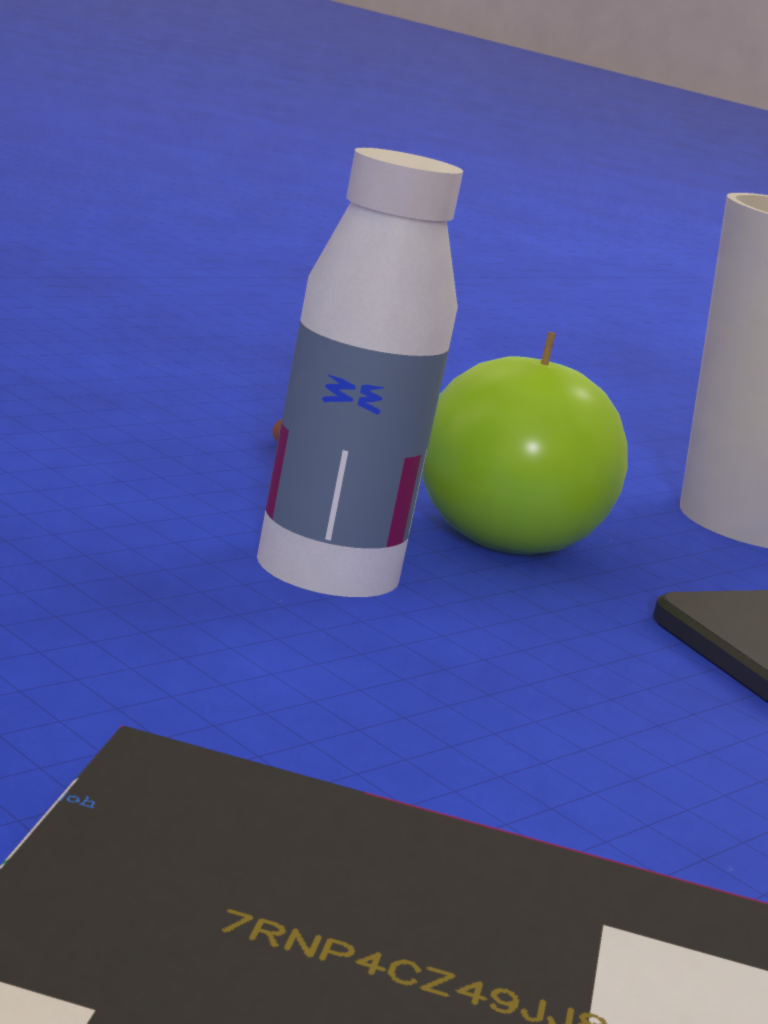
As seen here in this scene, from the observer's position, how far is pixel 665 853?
0.378m

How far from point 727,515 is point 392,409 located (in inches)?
7.35

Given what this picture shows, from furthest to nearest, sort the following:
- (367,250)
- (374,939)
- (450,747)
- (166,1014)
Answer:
(367,250) → (450,747) → (374,939) → (166,1014)

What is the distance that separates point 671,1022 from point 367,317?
23.7 centimetres

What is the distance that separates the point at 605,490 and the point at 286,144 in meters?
0.928

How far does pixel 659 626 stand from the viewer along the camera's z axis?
1.677 ft

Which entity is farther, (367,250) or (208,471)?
(208,471)

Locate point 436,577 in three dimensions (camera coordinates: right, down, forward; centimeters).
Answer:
(1.6, 2.0, 51.3)

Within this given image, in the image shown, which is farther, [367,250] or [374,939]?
[367,250]

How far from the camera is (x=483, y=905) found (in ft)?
0.948

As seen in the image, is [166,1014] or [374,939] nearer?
[166,1014]

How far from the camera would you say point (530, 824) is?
0.378 metres

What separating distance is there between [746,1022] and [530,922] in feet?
0.126

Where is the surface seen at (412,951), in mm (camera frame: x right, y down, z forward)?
(5, 70, 272)

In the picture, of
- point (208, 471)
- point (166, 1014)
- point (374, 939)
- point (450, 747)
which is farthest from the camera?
point (208, 471)

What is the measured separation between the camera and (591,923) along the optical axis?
290 millimetres

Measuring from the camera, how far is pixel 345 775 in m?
0.383

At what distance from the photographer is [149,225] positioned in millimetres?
950

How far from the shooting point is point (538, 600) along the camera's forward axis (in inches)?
20.15

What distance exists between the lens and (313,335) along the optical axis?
1.534 feet

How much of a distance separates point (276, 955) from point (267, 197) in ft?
2.963

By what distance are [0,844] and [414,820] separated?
0.081m

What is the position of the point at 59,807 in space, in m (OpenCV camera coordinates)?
(-0.055, 0.050, 0.292)
